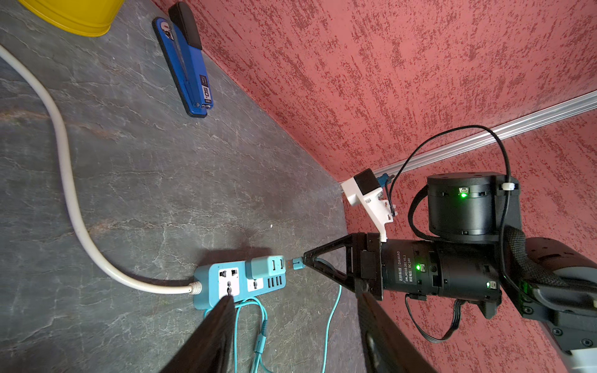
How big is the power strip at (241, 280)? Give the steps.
Physical size ≈ 11.0 cm
Opposite edges: (203, 288), (285, 272)
Size in pixels = sqrt((285 - 203)^2 + (288 - 272)^2) = 84 px
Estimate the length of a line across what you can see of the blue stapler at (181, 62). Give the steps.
Physical size ≈ 5.6 cm
Opposite edges: (168, 67), (202, 56)
Size in pixels = sqrt((202 - 168)^2 + (67 - 56)^2) = 36 px
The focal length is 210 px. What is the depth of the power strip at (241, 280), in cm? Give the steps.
Depth = focal length * physical size / size in pixels = 210 * 11.0 / 84 = 27.5 cm
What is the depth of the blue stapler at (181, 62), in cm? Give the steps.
Depth = focal length * physical size / size in pixels = 210 * 5.6 / 36 = 32.7 cm
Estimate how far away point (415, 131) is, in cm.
67.9
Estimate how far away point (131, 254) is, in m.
0.226
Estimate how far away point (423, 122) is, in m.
0.643
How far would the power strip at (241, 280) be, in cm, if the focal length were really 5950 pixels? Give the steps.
Depth = focal length * physical size / size in pixels = 5950 * 11.0 / 84 = 779.2 cm
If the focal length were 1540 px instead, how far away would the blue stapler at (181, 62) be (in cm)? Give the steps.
Depth = focal length * physical size / size in pixels = 1540 * 5.6 / 36 = 239.6 cm
